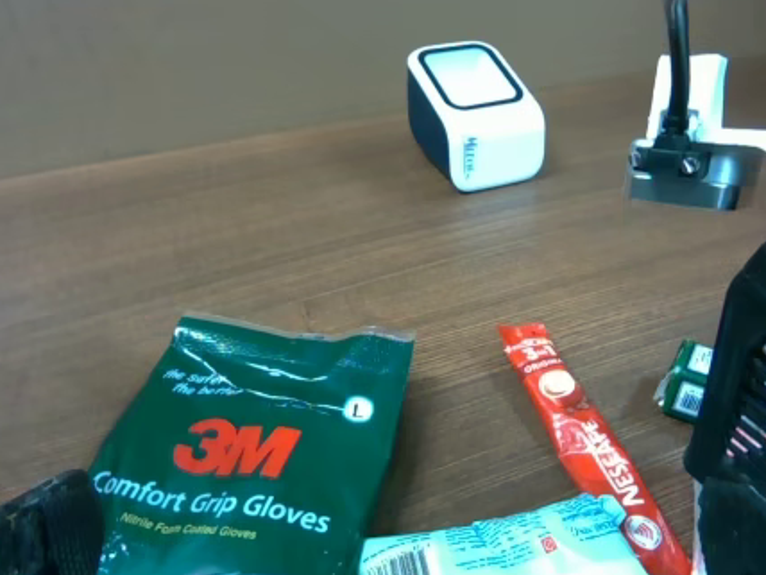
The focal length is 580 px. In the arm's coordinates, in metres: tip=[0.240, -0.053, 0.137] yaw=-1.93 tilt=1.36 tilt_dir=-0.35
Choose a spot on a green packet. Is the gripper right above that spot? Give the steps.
Green packet: at (237, 472)
Going straight down, the gripper lands: below the picture
Gap right in the picture ≈ -0.075 m
Gap up in the picture ≈ 0.098 m
Picture right, in the arm's axes = (cos(yaw), sin(yaw)) = (cos(-1.93), sin(-1.93)) = (-0.352, -0.936)
Picture up, in the arm's axes = (-sin(yaw), cos(yaw)) = (0.936, -0.352)
Move = gap right × picture right + gap up × picture up = -0.075 × (-0.352, -0.936) + 0.098 × (0.936, -0.352) = (0.118, 0.036) m
New position = tip + move = (0.240, -0.053) + (0.118, 0.036) = (0.358, -0.017) m
Length of the move = √(0.118² + 0.036²) = 0.123 m
Lined up (within 0.02 m)? 0.123 ≥ 0.02, so no
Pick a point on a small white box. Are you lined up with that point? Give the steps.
Small white box: at (476, 115)
Going straight down, the gripper lands: below the picture
Gap right in the picture ≈ 0.053 m
Gap up in the picture ≈ 0.398 m
Picture right, in the arm's axes = (cos(yaw), sin(yaw)) = (cos(-1.93), sin(-1.93)) = (-0.352, -0.936)
Picture up, in the arm's axes = (-sin(yaw), cos(yaw)) = (0.936, -0.352)
Move = gap right × picture right + gap up × picture up = 0.053 × (-0.352, -0.936) + 0.398 × (0.936, -0.352) = (0.354, -0.190) m
New position = tip + move = (0.240, -0.053) + (0.354, -0.190) = (0.594, -0.243) m
Length of the move = √(0.354² + (-0.190)²) = 0.402 m
Lined up (within 0.02 m)? 0.402 ≥ 0.02, so no
